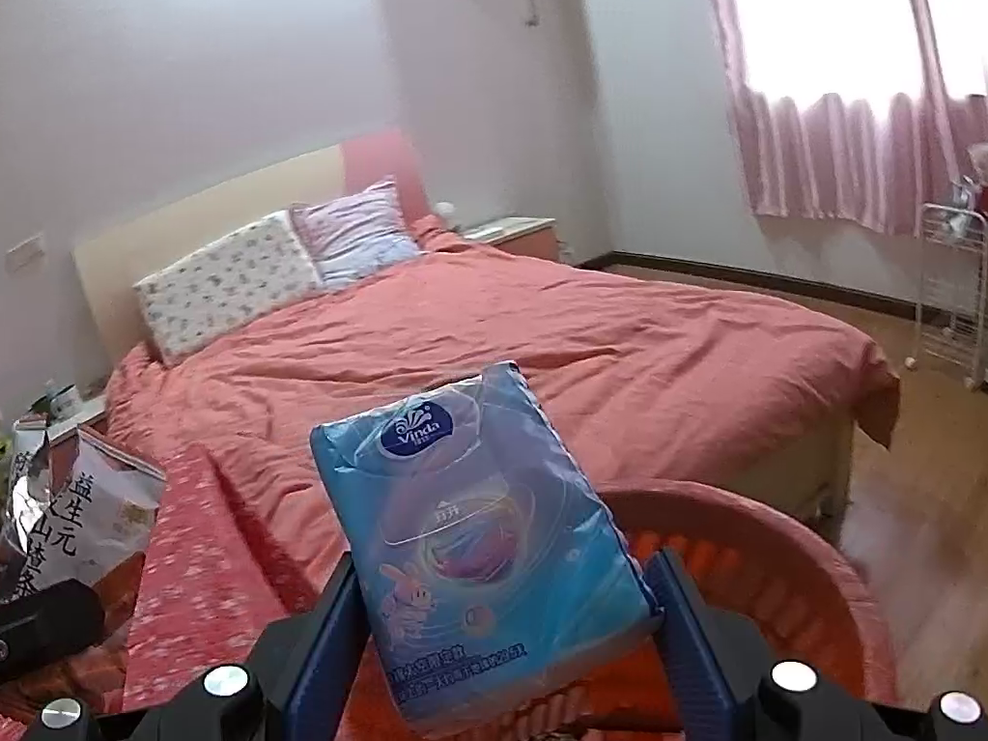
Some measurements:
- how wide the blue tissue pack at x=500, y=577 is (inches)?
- Maybe 1.8 inches.
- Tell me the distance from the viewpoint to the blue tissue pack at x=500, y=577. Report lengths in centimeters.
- Close to 10.2 centimeters.
